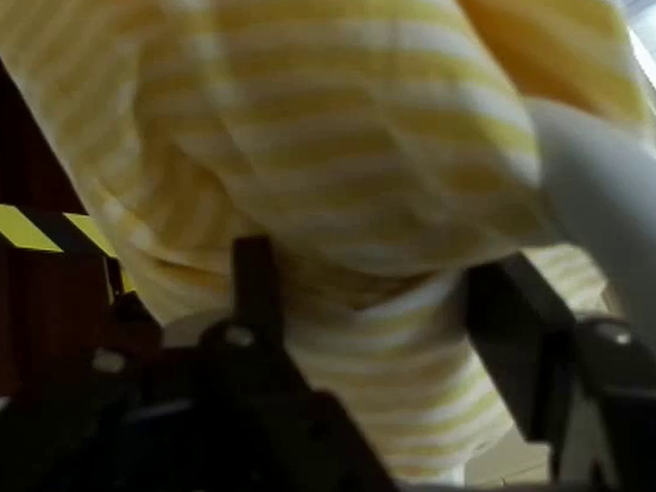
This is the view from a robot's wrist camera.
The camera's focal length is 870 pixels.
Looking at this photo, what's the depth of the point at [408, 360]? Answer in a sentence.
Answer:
Along the camera's viewing axis, the point at [408, 360] is 17.3 cm out.
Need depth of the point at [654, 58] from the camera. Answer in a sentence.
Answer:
The estimated depth of the point at [654, 58] from the camera is 104.0 cm.
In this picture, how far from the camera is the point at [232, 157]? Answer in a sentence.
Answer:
Measured from the camera, the point at [232, 157] is 14.9 cm away.
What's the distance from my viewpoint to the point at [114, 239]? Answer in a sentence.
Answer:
In this image, the depth of the point at [114, 239] is roughly 17.6 cm.
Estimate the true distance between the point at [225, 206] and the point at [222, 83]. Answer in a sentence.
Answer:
A string stretched from the point at [225, 206] to the point at [222, 83] would measure 2.5 cm.
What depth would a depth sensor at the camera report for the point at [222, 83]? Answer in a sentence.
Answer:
Seen from the camera, the point at [222, 83] lies at a depth of 14.3 cm.
